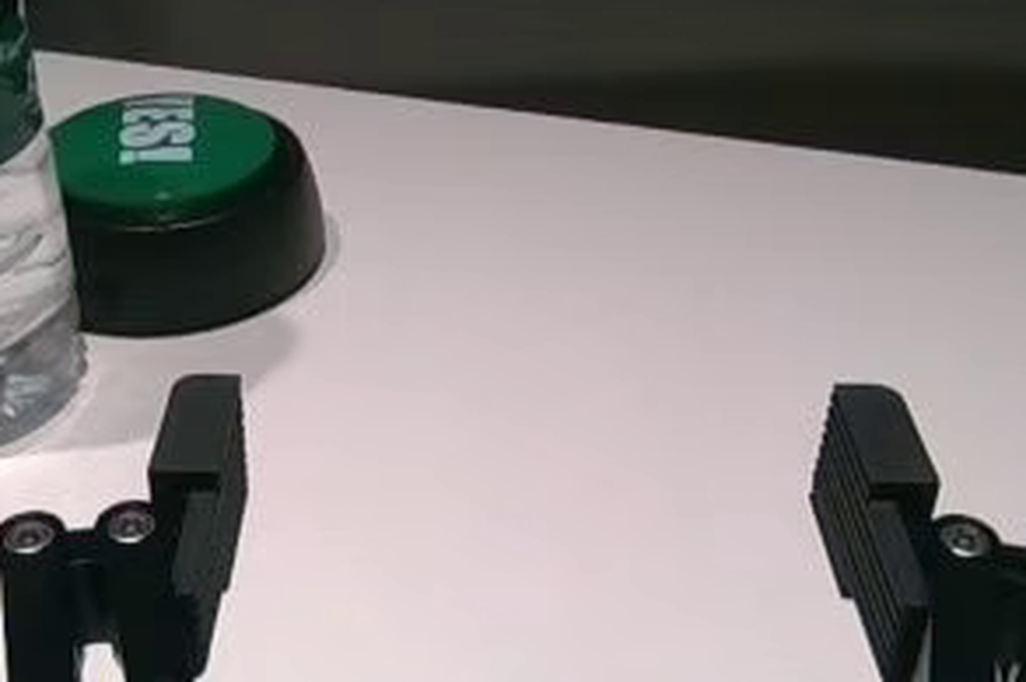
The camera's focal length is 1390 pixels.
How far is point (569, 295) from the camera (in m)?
0.367
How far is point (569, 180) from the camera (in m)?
0.424
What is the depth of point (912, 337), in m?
0.350
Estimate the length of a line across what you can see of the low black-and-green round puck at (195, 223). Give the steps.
Physical span ~ 6.4 cm
Endpoints: (173, 97), (213, 325)
Span in pixels = sqrt((213 - 173)**2 + (325 - 97)**2) = 231 px
